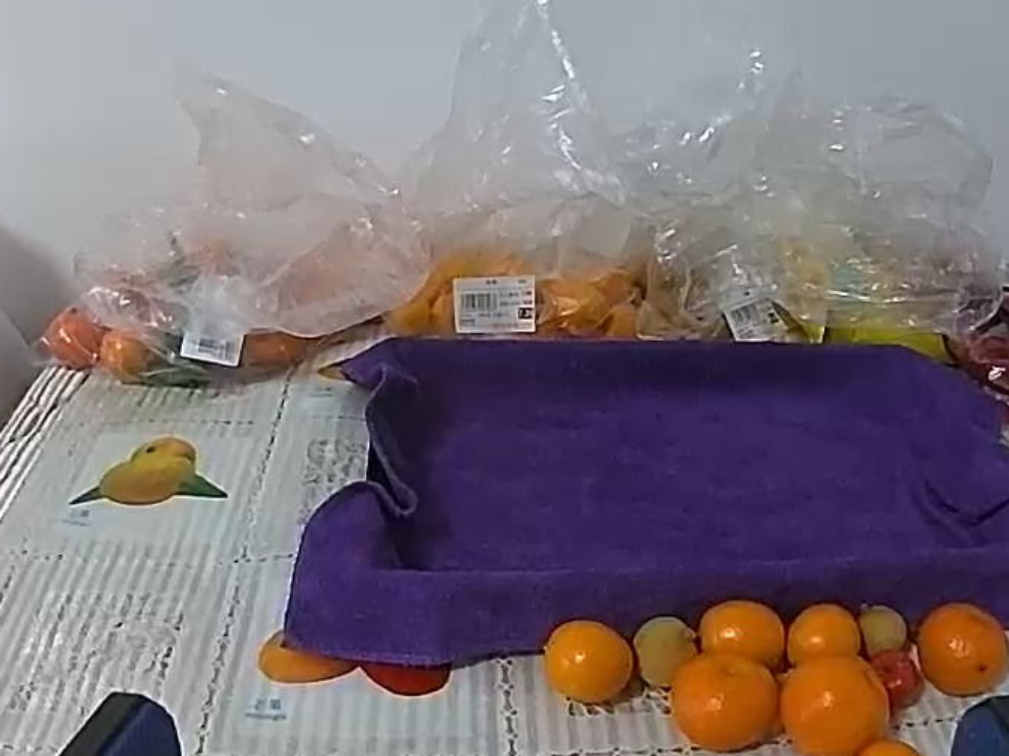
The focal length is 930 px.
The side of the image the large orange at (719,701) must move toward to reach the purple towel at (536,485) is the left.
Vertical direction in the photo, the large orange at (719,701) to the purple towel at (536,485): up.
